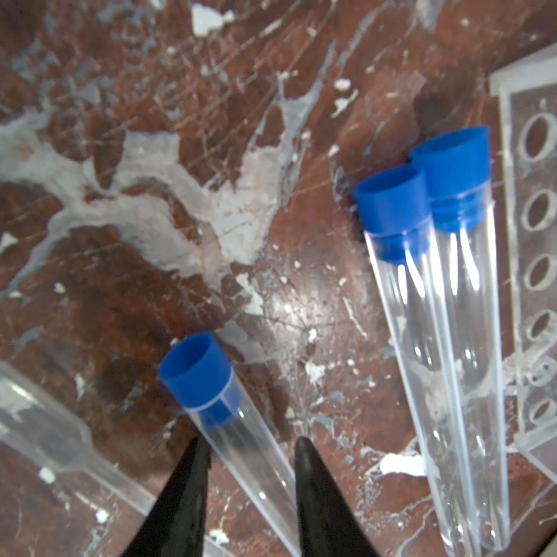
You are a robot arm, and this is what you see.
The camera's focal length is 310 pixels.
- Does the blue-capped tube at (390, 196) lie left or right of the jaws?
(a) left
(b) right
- b
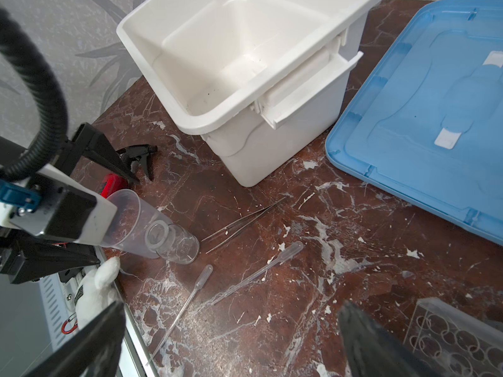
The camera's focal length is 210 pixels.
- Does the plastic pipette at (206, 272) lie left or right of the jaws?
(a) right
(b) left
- b
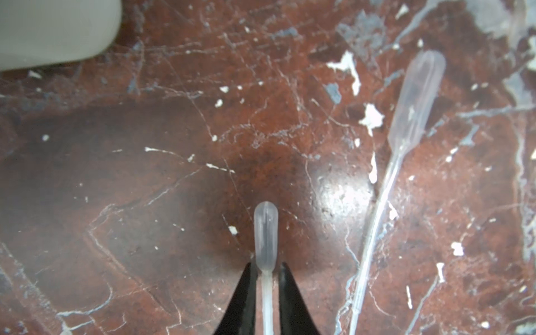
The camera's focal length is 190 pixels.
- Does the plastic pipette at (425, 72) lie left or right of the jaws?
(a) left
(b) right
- b
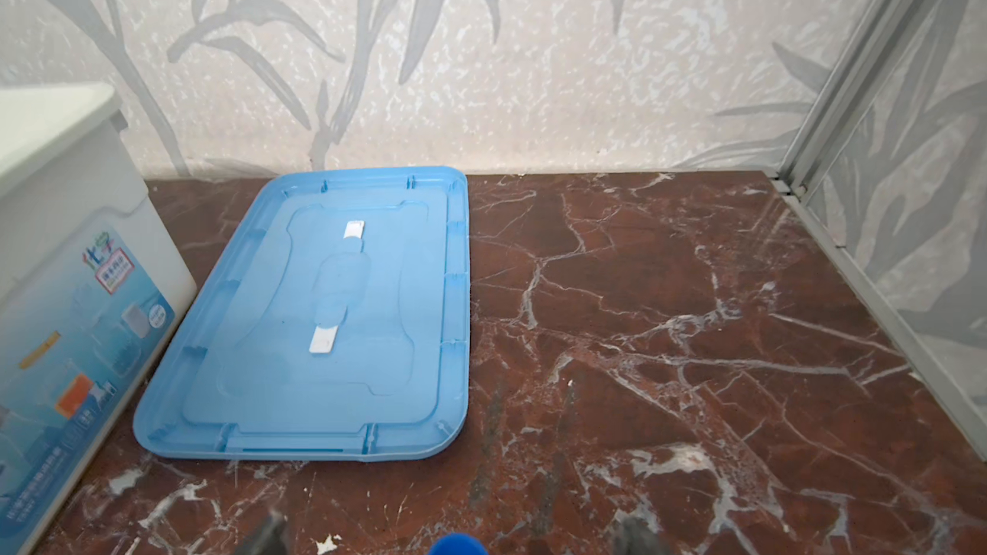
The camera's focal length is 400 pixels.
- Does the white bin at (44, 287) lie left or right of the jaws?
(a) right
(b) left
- b
